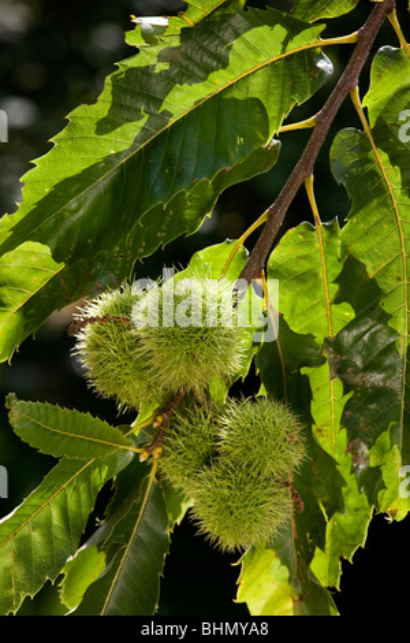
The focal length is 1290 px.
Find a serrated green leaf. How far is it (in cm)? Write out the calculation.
Pixel: (328, 397)
Edges: (304, 225), (336, 586)
Span in pixels = √((336 - 304)² + (586 - 225)²) = 362 px
Actual span ≈ 16.9 cm
Depth = focal length · actual span / span in pixels = 1290 · 16.9 / 362 = 60.2 cm
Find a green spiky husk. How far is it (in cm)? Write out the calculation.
Pixel: (114, 350)
Edges: (100, 296), (129, 407)
Span in pixels = √((129 - 100)² + (407 - 296)²) = 115 px
Actual span ≈ 4.9 cm
Depth = focal length · actual span / span in pixels = 1290 · 4.9 / 115 = 55.0 cm
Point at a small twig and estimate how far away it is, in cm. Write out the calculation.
Pixel: (163, 426)
Edges: (142, 461), (181, 389)
Span in pixels = √((181 - 142)² + (461 - 389)²) = 82 px
Actual span ≈ 3.5 cm
Depth = focal length · actual span / span in pixels = 1290 · 3.5 / 82 = 55.1 cm
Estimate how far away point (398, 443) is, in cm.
58.7
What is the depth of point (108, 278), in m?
0.550
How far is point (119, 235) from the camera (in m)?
0.533
